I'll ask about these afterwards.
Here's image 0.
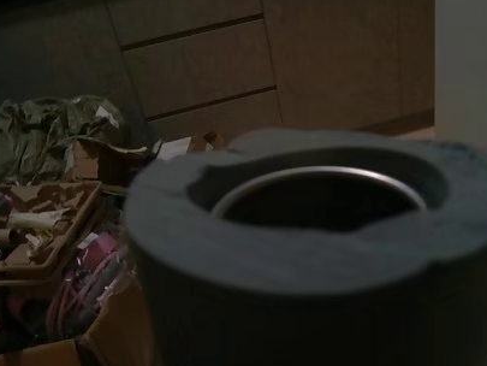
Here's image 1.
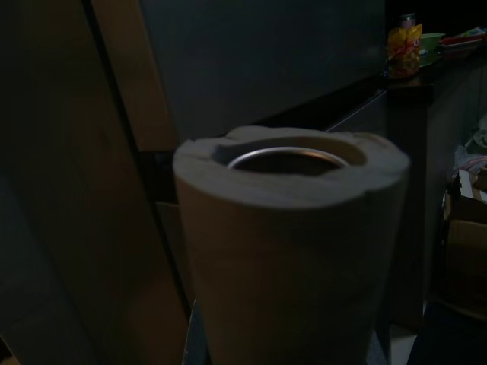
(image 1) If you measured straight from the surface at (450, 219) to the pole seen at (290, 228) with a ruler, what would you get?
About 1111 millimetres
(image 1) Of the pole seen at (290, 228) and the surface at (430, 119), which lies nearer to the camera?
The pole seen at (290, 228)
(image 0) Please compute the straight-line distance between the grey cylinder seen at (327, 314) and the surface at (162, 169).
About 38 millimetres
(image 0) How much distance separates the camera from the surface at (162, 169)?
About 77 millimetres
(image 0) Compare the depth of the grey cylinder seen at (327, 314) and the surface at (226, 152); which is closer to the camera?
The grey cylinder seen at (327, 314)
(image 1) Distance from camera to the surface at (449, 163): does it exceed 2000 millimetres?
No
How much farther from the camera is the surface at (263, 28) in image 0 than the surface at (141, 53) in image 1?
1259 millimetres
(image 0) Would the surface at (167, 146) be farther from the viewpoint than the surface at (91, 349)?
Yes
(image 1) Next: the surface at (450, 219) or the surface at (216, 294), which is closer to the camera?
The surface at (216, 294)
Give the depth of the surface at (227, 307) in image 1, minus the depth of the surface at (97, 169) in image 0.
-1106 millimetres
